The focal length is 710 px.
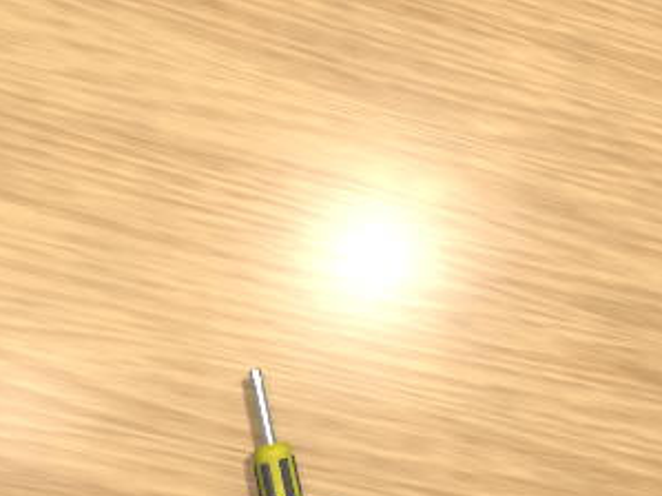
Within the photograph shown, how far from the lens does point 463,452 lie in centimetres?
47.7

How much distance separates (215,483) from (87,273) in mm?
157

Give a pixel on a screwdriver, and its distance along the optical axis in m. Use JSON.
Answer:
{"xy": [273, 457], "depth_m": 0.430}

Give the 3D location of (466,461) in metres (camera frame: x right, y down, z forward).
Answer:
(0.091, 0.143, 0.476)

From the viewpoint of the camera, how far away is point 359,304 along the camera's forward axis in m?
0.49

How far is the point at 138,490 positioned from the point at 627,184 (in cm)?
42.6

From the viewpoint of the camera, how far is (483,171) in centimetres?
54.3

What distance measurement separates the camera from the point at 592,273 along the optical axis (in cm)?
53.6

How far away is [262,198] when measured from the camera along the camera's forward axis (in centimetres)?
50.2

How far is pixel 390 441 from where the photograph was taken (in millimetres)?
470

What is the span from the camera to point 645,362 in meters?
0.52

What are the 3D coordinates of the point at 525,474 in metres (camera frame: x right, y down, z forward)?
(0.133, 0.154, 0.481)

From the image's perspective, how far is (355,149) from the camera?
527 millimetres
